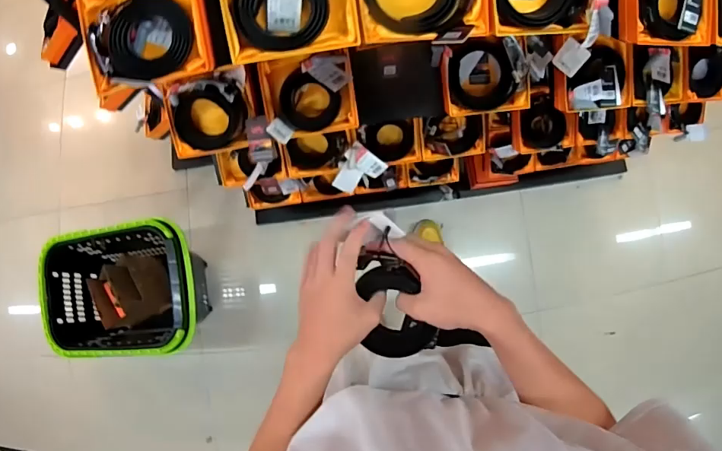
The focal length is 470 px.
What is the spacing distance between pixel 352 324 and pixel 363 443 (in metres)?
0.132

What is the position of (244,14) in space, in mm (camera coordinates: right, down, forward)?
(-128, -236, 476)

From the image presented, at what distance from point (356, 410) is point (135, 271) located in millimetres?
1215

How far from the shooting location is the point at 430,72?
0.751 meters

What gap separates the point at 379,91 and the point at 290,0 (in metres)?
0.344

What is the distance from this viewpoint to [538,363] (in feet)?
1.435

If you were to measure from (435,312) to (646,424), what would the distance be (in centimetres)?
25.2

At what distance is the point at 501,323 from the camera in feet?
1.457

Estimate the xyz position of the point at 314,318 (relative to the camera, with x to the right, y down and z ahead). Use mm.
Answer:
(-47, 94, 468)

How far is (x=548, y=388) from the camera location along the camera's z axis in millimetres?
437

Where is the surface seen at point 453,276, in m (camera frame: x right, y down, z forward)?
(0.092, 0.051, 0.458)

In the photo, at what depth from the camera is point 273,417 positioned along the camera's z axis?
47.0cm

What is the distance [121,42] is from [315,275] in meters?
0.343

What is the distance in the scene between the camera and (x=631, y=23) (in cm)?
50.1

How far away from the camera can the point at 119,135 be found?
5.818 feet

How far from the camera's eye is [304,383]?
46.4cm

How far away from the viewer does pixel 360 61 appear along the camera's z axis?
2.401 ft

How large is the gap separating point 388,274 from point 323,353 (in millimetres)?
105
